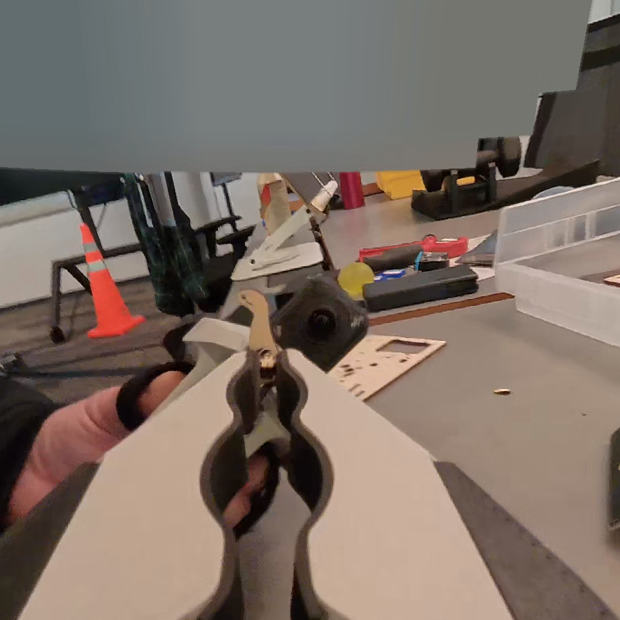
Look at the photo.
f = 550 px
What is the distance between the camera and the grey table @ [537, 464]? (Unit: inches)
It's roughly 12.9in from the lens.
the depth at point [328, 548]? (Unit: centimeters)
7.4cm, roughly.
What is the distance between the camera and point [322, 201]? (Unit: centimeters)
I'd say 98.1cm.
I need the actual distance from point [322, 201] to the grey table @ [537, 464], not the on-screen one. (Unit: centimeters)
Around 71.3cm.
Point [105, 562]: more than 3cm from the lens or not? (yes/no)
Yes
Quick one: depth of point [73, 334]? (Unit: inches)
Roughly 149.2in from the viewpoint.
